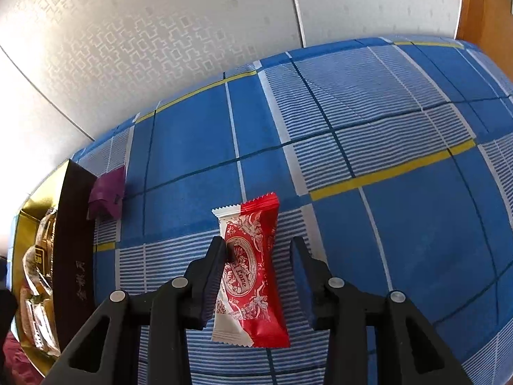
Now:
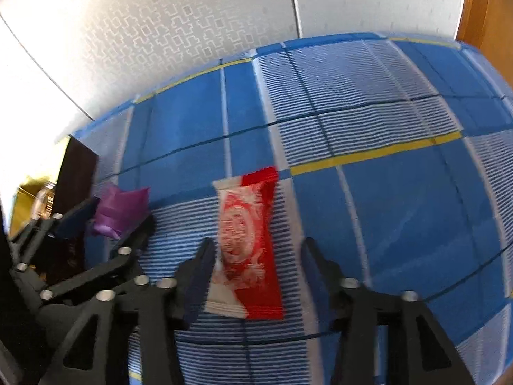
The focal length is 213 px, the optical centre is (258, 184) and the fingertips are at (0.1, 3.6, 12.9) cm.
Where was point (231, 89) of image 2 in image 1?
[237, 106]
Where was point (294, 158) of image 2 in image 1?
[313, 181]
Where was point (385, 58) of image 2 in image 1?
[394, 65]
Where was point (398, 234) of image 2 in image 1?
[421, 256]
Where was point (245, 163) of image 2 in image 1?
[259, 189]
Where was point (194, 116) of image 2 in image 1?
[200, 137]
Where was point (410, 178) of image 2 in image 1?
[431, 195]
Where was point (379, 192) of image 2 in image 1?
[402, 213]
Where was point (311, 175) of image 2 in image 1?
[333, 200]
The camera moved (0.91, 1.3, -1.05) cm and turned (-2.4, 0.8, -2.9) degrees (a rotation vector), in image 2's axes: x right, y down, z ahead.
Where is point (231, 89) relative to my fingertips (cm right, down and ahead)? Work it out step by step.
In image 1: (237, 106)
Lens distortion: small
Corrected for the turn = (237, 106) rotated by (2.4, -0.8, 2.9) degrees = (238, 95)
Shift in x = 238 - 231 = 7 px, too small to triangulate
Estimated depth ≈ 20.1 cm
Right of the camera ≈ -2.7 cm
Down from the camera ≈ -9.7 cm
Offset = (right, down, depth) - fingertips = (-2.7, -9.7, 20.1) - (0.1, 3.6, 12.9) = (-2.8, -13.3, 7.2) cm
Is that point where the fingertips would close? no
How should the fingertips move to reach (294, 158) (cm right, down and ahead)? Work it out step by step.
In image 1: (313, 181)
Lens distortion: small
Corrected for the turn = (313, 181) rotated by (2.4, -0.8, 2.9) degrees = (310, 175)
Shift in y = 175 - 158 = 17 px
Pixels from centre = 175 - 184 = -9 px
Depth = (focal length * move down - pixels from centre * move ahead) / shift = (213 * 1.3 - (-9) * (-1.05)) / 17 = (276.9 - 9.45) / 17 = 267.45 / 17 = 15.7 cm
Right of the camera = (x - centre x) * depth / focal length = (294 - 258) * 15.7 / 213 = 2.7 cm
Down from the camera = (y - centre y) * depth / focal length = (158 - 184) * 15.7 / 213 = -1.9 cm
Offset = (right, down, depth) - fingertips = (2.7, -1.9, 15.7) - (0.1, 3.6, 12.9) = (2.6, -5.5, 2.8) cm
Is that point where the fingertips would close? no
